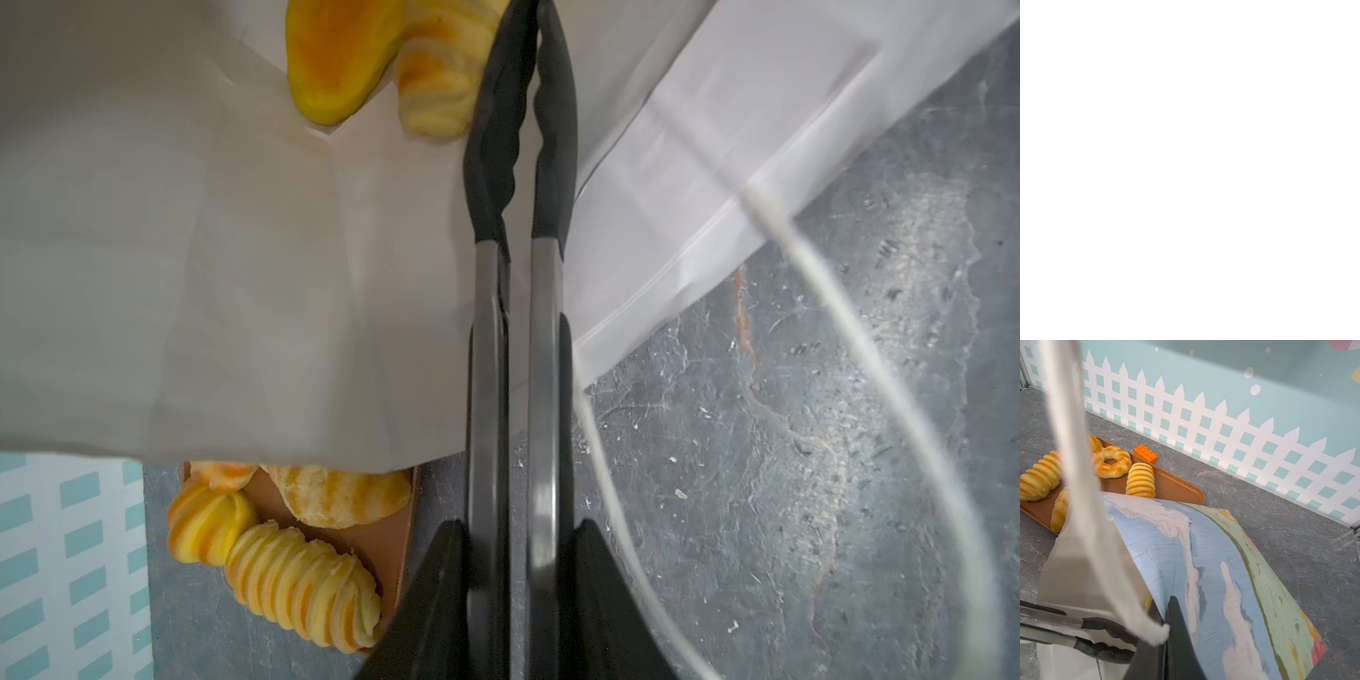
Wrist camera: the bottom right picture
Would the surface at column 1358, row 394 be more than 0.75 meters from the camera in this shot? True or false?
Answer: False
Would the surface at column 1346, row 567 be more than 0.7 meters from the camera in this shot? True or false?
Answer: False
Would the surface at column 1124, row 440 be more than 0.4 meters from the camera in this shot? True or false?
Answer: True
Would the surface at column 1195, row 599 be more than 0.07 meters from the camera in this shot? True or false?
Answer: True
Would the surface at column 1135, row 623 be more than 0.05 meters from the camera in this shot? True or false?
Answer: True
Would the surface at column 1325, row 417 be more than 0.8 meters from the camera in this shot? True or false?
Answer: False
